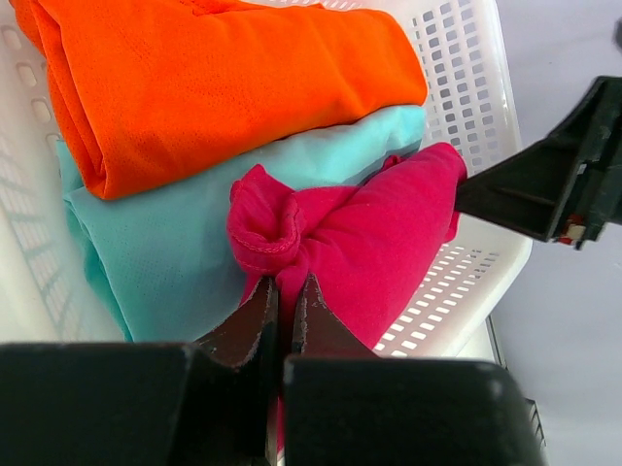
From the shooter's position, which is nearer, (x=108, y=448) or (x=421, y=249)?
(x=108, y=448)

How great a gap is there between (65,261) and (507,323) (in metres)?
0.577

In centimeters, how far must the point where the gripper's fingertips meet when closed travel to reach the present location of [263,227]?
2.4

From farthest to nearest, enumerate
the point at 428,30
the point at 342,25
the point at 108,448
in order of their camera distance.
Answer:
1. the point at 428,30
2. the point at 342,25
3. the point at 108,448

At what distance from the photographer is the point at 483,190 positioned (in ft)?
0.903

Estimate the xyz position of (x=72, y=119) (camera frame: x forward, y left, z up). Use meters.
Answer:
(0.146, 0.090, 0.045)

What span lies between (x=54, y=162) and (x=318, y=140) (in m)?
0.138

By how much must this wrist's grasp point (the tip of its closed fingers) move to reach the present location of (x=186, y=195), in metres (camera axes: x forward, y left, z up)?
(0.028, 0.050, 0.037)

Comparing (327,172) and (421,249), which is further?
(327,172)

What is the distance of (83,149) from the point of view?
148 millimetres

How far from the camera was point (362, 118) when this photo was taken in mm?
267

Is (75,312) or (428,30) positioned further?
(428,30)

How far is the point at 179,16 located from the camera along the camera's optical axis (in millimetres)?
175

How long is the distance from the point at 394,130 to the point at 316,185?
9.7 centimetres

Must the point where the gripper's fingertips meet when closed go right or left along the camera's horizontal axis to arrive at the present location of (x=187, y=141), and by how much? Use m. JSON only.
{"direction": "left", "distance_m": 0.047}

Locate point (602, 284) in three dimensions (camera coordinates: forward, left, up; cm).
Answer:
(45.9, -36.3, -5.9)

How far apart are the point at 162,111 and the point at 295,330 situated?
0.120 metres

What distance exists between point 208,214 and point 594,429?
0.660 meters

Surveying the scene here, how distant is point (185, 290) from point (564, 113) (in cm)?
45.4

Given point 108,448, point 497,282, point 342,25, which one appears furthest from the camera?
point 497,282

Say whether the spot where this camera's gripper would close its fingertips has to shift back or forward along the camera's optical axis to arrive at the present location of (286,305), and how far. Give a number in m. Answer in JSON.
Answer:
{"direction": "back", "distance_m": 0.039}

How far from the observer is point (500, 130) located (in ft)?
1.047

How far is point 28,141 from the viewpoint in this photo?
0.168 meters

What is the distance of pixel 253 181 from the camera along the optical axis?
0.554ft

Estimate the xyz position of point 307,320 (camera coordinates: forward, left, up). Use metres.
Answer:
(0.095, 0.000, -0.021)

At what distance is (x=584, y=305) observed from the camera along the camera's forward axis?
481 millimetres

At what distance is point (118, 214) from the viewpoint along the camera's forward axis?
0.522 feet
